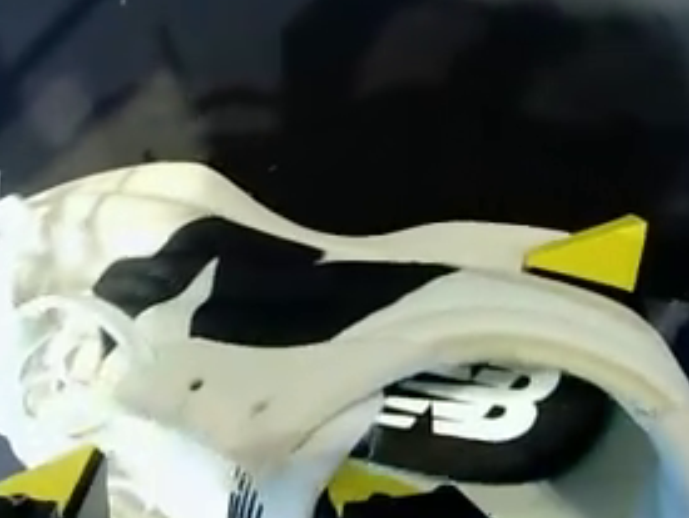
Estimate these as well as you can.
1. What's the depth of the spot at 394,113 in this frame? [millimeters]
182 mm
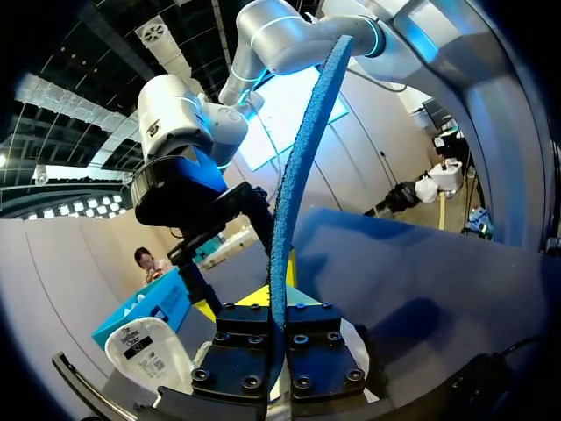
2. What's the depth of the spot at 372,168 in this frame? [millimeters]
2088 mm
